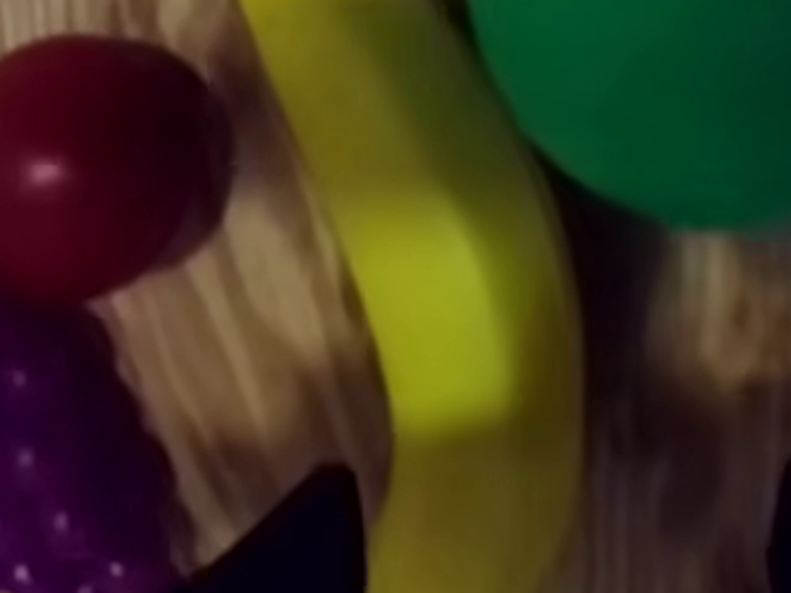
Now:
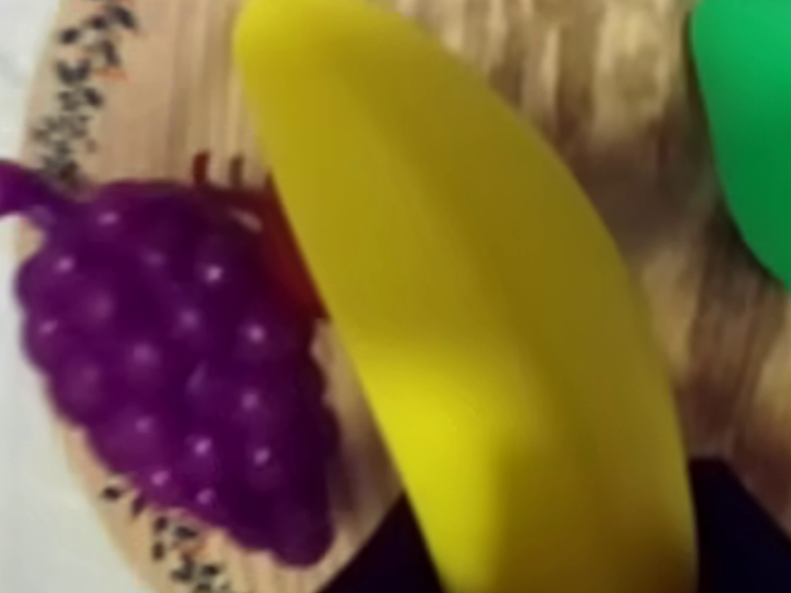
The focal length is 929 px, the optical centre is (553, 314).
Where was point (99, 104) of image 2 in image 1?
out of view
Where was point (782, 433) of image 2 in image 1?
[694, 390]
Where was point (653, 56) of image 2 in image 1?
out of view
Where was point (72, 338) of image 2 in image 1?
out of view
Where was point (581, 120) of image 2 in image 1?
hidden
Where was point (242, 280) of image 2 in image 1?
out of view
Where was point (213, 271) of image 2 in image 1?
out of view
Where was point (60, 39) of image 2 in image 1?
out of view
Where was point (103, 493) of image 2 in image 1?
out of view
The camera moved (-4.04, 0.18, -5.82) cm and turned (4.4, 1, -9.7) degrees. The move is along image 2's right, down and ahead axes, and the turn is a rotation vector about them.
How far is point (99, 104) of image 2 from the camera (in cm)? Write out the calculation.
In image 1: out of view, so can't triangulate
Depth ≈ 24.3 cm
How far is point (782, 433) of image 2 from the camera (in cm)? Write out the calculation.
In image 1: (694, 390)
Lens distortion: small
Corrected for the turn = (694, 390) rotated by (-4.4, -1, 9.7) degrees = (658, 483)
Shift in x = 658 - 782 = -124 px
Pixels from centre = 658 - 553 = 105 px
Depth = (focal length * move right - pixels from centre * move ahead) / shift = (929 * (-4.04) - 105 * (-5.82)) / (-124) = (-3753.16 - (-611.1)) / (-124) = -3142.06 / (-124) = 25.3 cm
